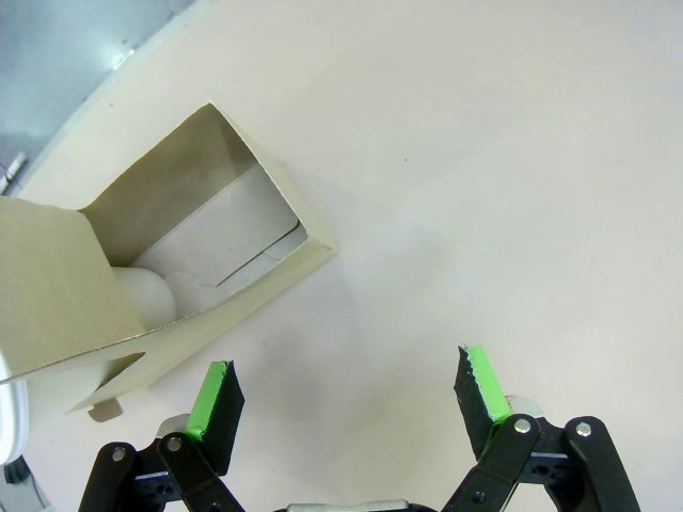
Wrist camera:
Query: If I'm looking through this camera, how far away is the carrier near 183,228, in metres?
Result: 0.263
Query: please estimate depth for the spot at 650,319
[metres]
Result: 0.207
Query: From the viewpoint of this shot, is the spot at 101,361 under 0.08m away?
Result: nope
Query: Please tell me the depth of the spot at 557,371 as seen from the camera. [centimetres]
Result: 21.7
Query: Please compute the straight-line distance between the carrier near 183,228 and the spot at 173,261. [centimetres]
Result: 2.5
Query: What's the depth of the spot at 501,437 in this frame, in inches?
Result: 3.5
